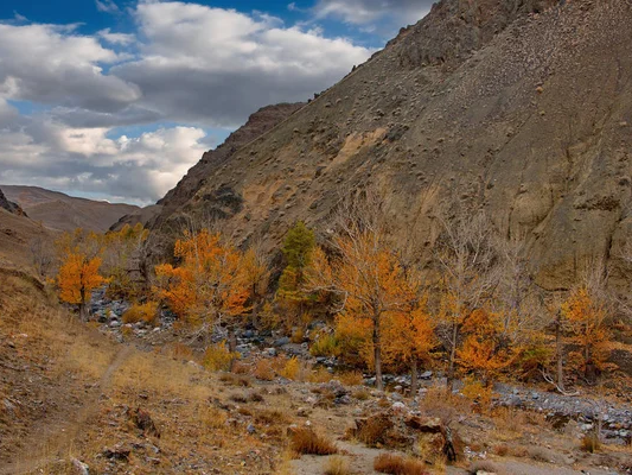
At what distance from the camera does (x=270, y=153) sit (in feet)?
219

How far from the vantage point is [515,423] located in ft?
60.1

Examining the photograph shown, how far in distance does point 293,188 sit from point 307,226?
10193mm

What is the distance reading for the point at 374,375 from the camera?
31840mm

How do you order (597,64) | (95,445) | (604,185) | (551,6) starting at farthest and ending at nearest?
(551,6) → (597,64) → (604,185) → (95,445)

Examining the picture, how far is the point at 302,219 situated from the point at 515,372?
27.8m

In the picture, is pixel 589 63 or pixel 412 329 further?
pixel 589 63

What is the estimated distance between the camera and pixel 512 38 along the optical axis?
174 feet

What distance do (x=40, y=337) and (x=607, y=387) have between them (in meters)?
27.0

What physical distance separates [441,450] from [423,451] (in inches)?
15.7

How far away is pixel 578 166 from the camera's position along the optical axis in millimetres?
39458

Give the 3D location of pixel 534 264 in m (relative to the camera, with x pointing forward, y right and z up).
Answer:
(36.36, 14.47, -1.77)

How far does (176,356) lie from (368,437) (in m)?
16.4

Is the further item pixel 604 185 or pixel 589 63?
pixel 589 63

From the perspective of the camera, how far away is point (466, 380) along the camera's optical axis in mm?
26212

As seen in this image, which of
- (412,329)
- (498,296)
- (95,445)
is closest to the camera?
(95,445)

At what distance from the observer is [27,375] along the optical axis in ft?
40.5

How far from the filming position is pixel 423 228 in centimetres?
4278

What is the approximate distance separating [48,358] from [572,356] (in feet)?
90.7

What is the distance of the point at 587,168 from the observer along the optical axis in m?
38.5

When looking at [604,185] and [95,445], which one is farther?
[604,185]

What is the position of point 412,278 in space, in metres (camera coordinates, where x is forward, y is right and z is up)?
(23.94, 4.20, -1.79)

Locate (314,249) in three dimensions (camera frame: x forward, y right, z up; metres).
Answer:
(40.16, -0.09, -0.91)
